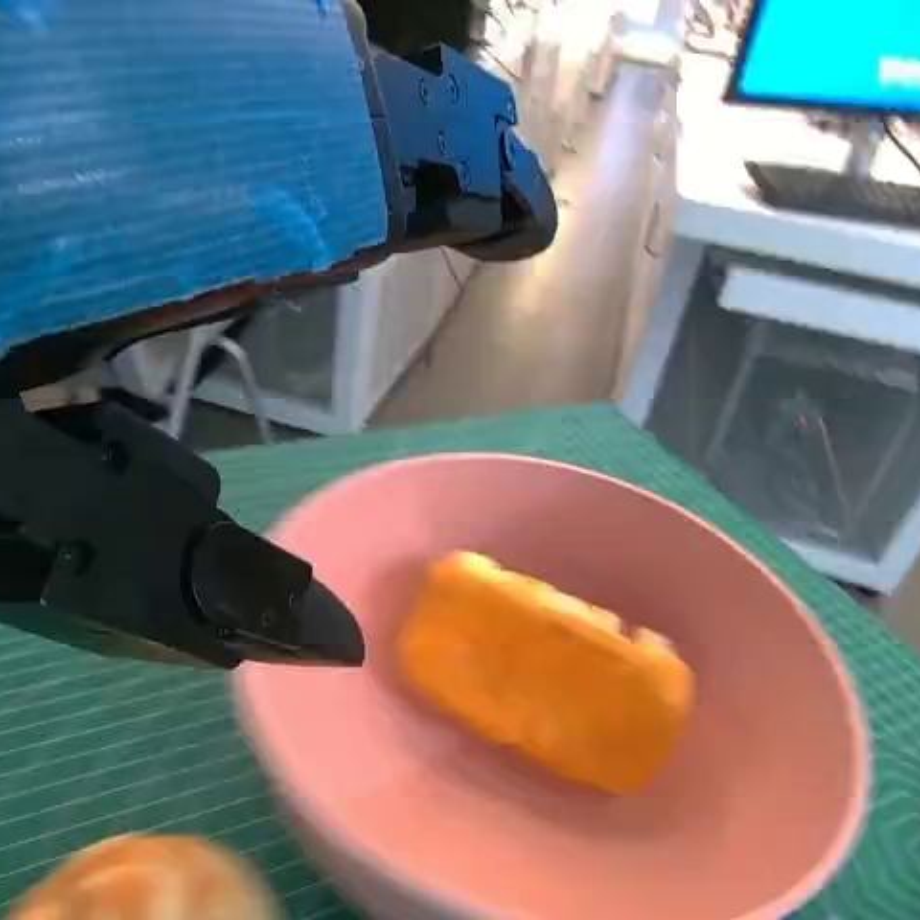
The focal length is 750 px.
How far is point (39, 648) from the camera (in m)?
0.33
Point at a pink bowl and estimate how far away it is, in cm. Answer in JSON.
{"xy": [725, 857], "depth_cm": 20.5}
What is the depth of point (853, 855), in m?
0.29
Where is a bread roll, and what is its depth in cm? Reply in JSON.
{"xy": [537, 669], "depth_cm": 26.1}
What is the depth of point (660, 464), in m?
0.52
